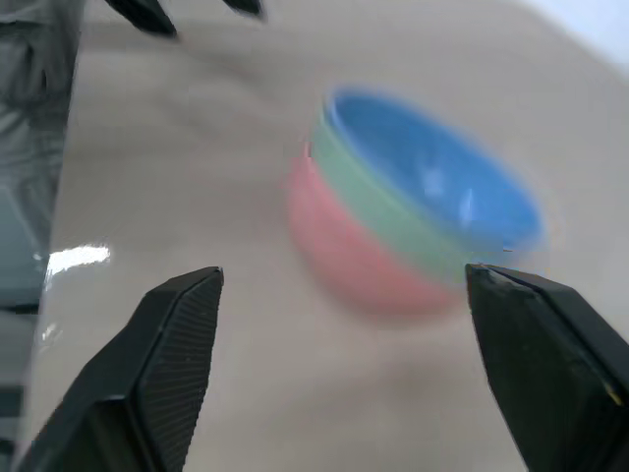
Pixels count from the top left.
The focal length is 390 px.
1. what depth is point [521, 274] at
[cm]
8.3
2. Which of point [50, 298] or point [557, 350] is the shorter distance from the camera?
point [557, 350]
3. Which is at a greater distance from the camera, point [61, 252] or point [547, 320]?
point [61, 252]
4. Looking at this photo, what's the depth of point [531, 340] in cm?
7.0
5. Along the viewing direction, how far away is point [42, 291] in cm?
22.5
